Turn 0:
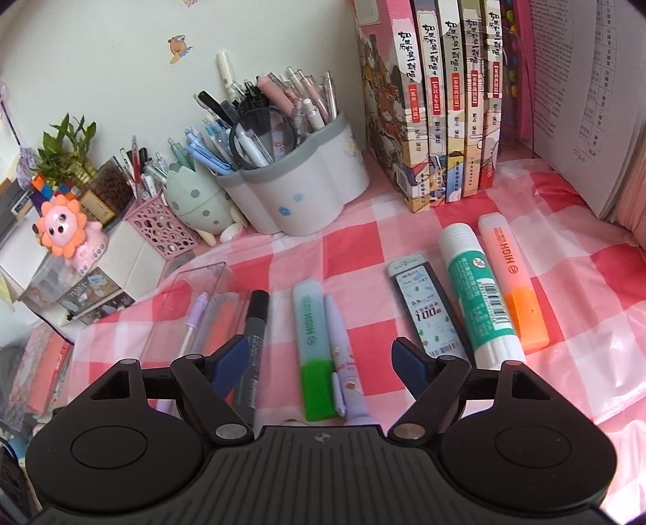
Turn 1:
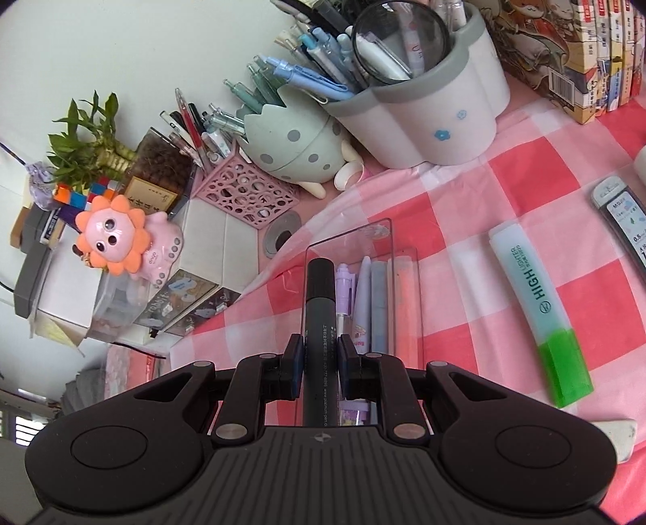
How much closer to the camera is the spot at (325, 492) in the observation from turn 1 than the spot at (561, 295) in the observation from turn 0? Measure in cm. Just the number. 11.8
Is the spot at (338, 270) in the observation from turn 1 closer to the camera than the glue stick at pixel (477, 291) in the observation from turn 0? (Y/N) N.
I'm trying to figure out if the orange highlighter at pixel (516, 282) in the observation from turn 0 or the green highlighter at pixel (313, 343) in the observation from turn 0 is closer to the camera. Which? orange highlighter
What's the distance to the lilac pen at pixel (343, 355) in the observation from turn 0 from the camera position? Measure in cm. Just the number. 19.3
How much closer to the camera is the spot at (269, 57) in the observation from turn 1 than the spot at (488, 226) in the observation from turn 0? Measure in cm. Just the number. 3.5
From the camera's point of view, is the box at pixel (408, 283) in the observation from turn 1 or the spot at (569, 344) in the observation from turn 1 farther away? box at pixel (408, 283) in the observation from turn 1
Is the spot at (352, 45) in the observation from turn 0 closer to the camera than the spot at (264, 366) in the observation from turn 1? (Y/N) N.
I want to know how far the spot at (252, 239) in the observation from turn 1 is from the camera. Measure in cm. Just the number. 35.0
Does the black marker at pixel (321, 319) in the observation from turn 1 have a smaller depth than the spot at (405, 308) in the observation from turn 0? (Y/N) Y.
